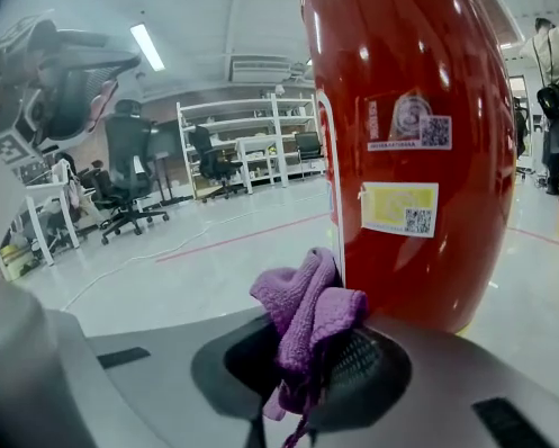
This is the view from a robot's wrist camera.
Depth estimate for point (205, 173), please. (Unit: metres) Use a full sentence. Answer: Point (205, 173) appears at a camera distance of 2.289 metres.
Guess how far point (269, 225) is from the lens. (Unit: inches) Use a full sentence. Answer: Relative to the camera, point (269, 225) sits at a depth of 32.1 inches.
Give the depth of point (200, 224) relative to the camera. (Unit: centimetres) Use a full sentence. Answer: The camera sees point (200, 224) at a depth of 112.6 centimetres.
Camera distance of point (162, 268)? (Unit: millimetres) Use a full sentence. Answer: Point (162, 268) has a depth from the camera of 584 millimetres.
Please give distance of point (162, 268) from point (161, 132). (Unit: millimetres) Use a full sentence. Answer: Point (162, 268) and point (161, 132) are 3737 millimetres apart.
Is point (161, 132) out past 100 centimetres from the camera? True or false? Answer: true
